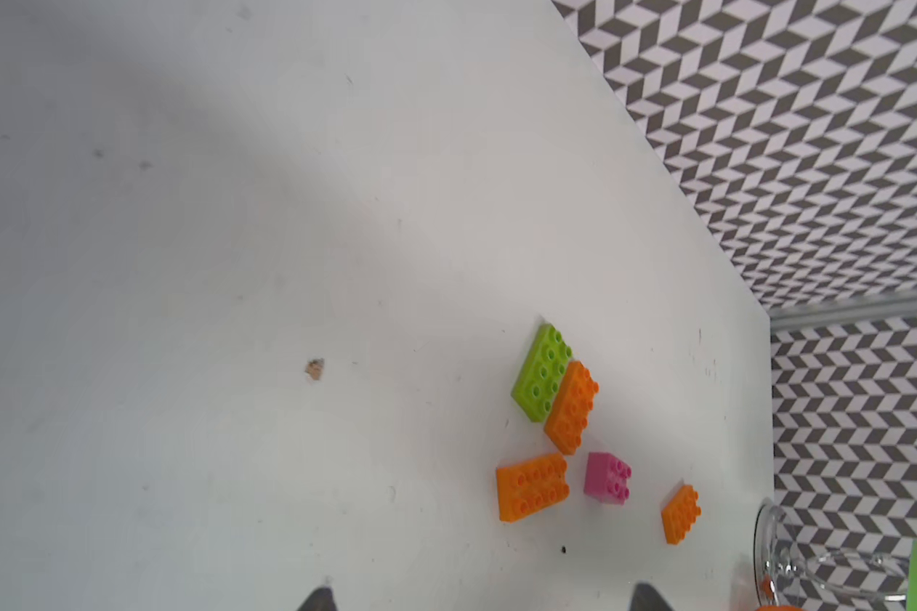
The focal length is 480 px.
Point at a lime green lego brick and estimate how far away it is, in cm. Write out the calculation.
Pixel: (550, 356)
Edges: (525, 413), (560, 334)
Span in pixels = √((560 - 525)² + (413 - 334)²) = 86 px
Actual span ≈ 6.6 cm
Distance = focal length × actual span / span in pixels = 480 × 6.6 / 86 = 36.8 cm
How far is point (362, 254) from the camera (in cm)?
26.9
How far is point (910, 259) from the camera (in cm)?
69.5
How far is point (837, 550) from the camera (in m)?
0.746
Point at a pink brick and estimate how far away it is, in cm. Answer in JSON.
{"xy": [608, 471], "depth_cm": 38.7}
